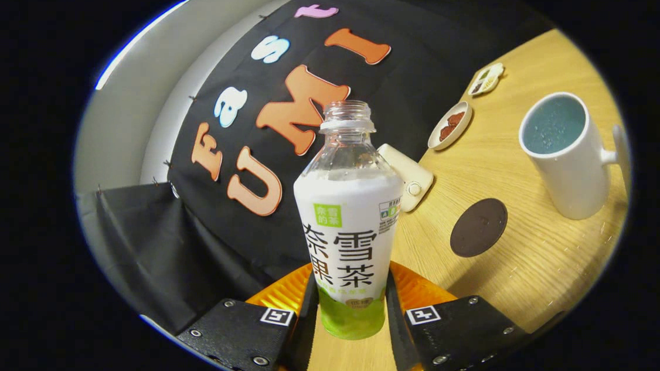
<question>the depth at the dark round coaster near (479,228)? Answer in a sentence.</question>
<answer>From the viewpoint of this photo, the dark round coaster near (479,228) is 16.4 centimeters away.</answer>
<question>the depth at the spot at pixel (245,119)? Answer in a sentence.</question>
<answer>From the viewpoint of this photo, the spot at pixel (245,119) is 78.0 centimeters away.</answer>
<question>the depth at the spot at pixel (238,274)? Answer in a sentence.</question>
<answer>From the viewpoint of this photo, the spot at pixel (238,274) is 75.2 centimeters away.</answer>
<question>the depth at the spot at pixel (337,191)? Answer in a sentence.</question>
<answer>From the viewpoint of this photo, the spot at pixel (337,191) is 7.7 centimeters away.</answer>
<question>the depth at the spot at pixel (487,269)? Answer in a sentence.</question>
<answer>From the viewpoint of this photo, the spot at pixel (487,269) is 11.4 centimeters away.</answer>
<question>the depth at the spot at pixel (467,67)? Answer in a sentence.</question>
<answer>From the viewpoint of this photo, the spot at pixel (467,67) is 49.9 centimeters away.</answer>
